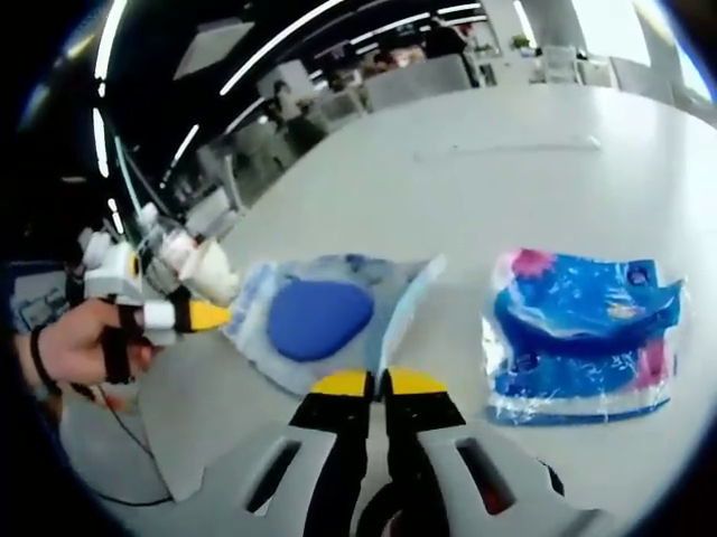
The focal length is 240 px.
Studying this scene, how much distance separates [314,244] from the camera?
0.281m

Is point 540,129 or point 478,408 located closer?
point 478,408

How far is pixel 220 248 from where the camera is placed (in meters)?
0.229

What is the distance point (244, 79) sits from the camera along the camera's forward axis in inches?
103.99

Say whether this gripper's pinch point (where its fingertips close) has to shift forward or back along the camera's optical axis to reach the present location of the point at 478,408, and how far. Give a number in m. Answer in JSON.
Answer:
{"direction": "back", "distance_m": 0.030}

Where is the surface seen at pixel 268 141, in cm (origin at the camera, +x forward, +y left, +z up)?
(335.4, 167.6, 202.9)

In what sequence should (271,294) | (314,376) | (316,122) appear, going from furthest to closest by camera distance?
(316,122)
(271,294)
(314,376)

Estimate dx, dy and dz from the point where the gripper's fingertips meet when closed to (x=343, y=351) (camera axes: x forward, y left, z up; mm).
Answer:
(25, 28, -5)

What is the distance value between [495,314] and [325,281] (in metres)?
0.143

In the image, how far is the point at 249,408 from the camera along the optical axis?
0.500 feet

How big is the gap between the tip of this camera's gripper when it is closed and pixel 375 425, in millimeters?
42

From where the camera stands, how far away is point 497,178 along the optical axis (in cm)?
22.0

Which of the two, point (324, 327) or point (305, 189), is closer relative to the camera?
point (324, 327)

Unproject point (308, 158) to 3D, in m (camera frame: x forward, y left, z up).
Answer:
(0.687, 0.190, 0.331)

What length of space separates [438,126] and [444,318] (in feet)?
1.377

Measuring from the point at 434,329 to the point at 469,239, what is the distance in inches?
3.26

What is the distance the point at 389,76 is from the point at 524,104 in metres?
0.668

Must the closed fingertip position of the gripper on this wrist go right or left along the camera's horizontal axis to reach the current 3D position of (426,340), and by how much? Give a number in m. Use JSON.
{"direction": "right", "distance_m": 0.025}

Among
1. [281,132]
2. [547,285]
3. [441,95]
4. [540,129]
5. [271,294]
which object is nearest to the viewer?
[547,285]

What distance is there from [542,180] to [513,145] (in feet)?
0.333

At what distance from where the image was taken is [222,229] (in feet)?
4.621

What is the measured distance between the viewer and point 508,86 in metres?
0.528

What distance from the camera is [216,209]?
5.028ft

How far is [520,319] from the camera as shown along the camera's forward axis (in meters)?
0.095

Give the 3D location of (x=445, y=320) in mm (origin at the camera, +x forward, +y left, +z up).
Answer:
(144, -49, -37)

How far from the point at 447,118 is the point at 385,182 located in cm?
28.4

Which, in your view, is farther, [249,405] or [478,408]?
[249,405]
